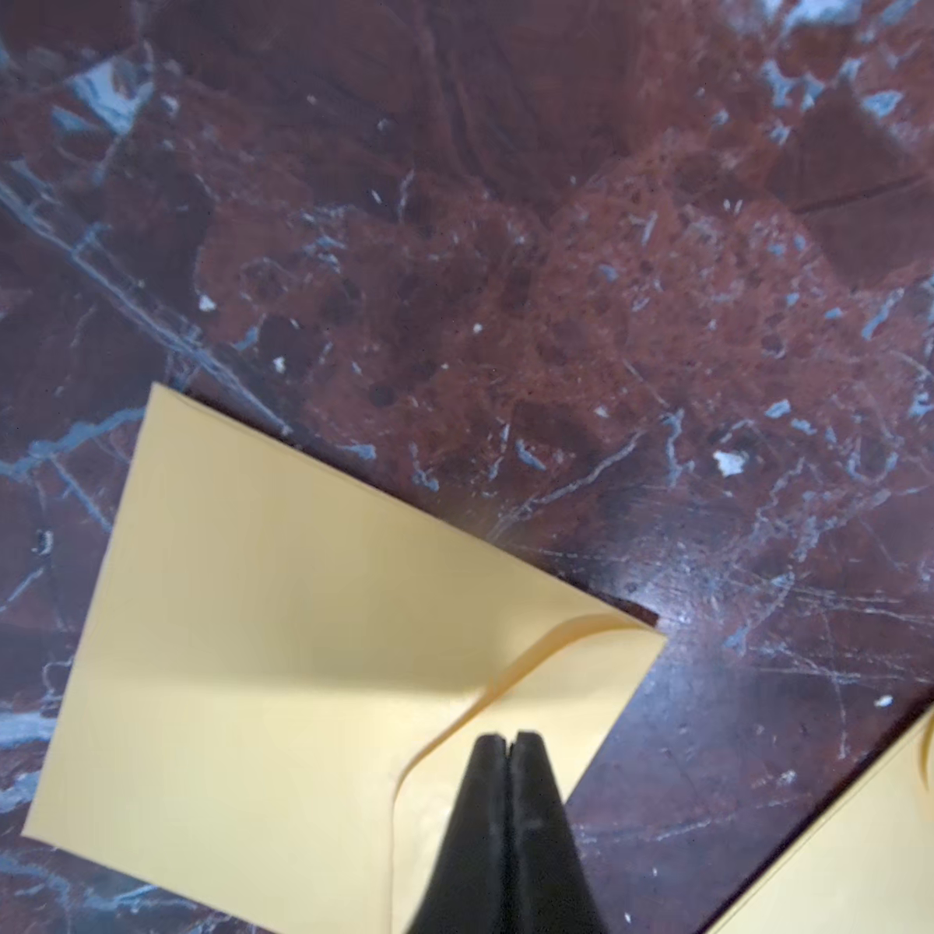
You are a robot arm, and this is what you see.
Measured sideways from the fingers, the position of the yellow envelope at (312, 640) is 0.04 meters to the left.
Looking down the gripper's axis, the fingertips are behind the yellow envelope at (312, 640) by 0.02 meters.
